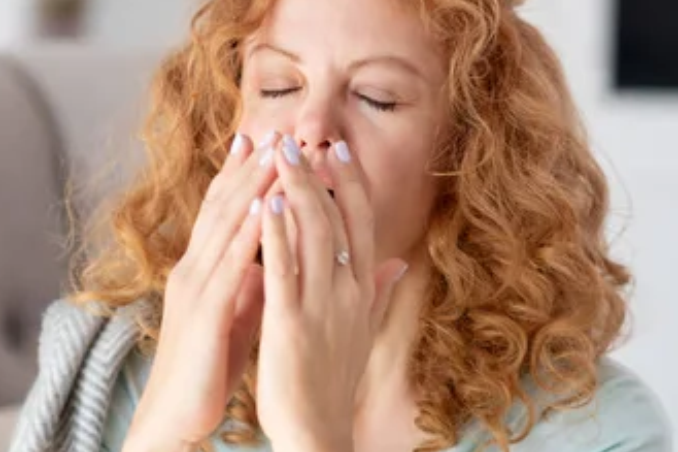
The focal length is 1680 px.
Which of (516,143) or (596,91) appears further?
(596,91)

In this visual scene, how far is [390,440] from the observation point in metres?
1.48

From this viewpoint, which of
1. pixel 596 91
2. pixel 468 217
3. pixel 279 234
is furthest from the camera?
pixel 596 91

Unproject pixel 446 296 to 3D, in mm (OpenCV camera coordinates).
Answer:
(94, 62, 1481)

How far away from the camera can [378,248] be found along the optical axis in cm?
146

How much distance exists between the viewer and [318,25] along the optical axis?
1390mm

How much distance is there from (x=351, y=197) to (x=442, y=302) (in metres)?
0.22

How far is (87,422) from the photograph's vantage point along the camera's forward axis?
1418mm

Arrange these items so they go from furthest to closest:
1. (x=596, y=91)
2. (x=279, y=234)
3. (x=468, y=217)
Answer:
(x=596, y=91) → (x=468, y=217) → (x=279, y=234)

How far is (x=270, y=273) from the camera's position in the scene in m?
1.25

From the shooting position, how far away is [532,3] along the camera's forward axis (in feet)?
12.5

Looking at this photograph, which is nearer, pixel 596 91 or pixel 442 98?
pixel 442 98

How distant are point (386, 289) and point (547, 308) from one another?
0.58ft

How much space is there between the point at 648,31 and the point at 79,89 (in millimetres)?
2345

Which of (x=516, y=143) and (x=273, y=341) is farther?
(x=516, y=143)

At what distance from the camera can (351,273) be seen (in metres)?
1.28

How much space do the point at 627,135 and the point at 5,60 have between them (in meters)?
2.28

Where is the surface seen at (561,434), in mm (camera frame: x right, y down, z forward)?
(187, 175, 1407)

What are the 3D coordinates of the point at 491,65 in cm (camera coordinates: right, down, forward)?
(13, -14, 147)

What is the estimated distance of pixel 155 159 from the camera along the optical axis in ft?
5.16

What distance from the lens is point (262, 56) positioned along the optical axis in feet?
4.61

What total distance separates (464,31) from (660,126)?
2.84 m

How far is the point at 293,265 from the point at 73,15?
3.21 metres
